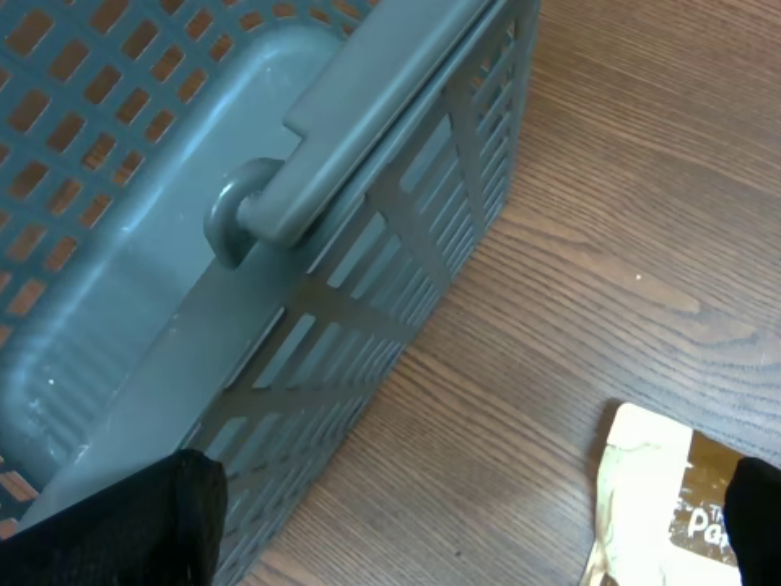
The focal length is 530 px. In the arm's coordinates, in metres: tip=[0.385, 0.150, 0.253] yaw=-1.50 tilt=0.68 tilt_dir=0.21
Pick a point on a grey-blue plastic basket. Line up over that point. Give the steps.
Grey-blue plastic basket: at (191, 194)
Where the gripper would land: (510, 431)
Gap right in the image ≈ -0.232 m
Gap up in the image ≈ 0.166 m
Image right, in the arm's axes = (cos(yaw), sin(yaw)) = (cos(-1.50), sin(-1.50)) = (0.071, -0.997)
Image up, in the arm's axes = (-sin(yaw), cos(yaw)) = (0.997, 0.071)
Move = gap right · image right + gap up · image up = -0.232 · (0.071, -0.997) + 0.166 · (0.997, 0.071) = (0.149, 0.243) m
Goal = tip + move = (0.385, 0.150) + (0.149, 0.243) = (0.534, 0.393) m
Distance to move = √(0.149² + 0.243²) = 0.285 m
Lined up before moving (within 0.02 m)? 0.285 ≥ 0.02, so no
